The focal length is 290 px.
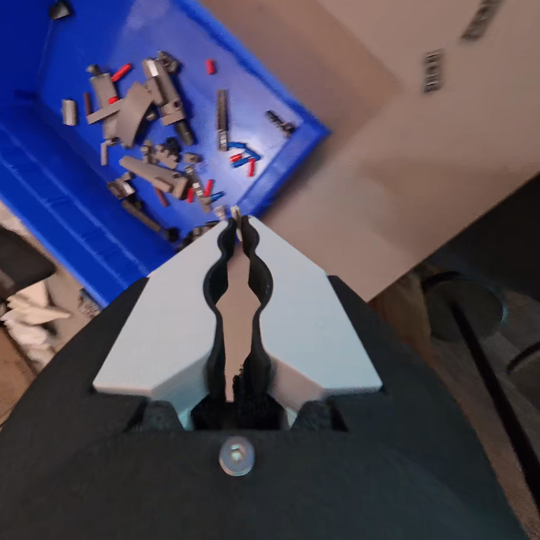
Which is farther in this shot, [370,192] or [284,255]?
[370,192]

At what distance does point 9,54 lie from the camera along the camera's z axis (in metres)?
0.244

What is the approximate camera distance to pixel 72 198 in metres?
0.267

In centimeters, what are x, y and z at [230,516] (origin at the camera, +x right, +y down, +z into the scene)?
(-0.6, 3.5, 4.5)

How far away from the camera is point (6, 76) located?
10.08 inches

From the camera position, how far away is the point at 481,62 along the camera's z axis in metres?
0.187

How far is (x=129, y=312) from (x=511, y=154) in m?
0.245

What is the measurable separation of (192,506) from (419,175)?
237 millimetres

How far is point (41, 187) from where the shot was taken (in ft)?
0.826

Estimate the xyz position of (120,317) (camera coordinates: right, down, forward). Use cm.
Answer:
(-4.1, 1.3, 7.8)

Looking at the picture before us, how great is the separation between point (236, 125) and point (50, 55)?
219mm

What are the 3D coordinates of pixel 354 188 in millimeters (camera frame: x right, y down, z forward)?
(65, -66, 238)

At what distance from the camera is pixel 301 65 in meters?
0.213

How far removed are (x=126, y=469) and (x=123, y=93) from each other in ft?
1.039

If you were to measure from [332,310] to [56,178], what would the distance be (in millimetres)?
309

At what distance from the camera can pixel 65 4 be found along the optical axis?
23.5 centimetres

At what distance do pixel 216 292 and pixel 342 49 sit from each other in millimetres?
202

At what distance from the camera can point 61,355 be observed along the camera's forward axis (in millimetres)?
66

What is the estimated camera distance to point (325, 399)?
65mm
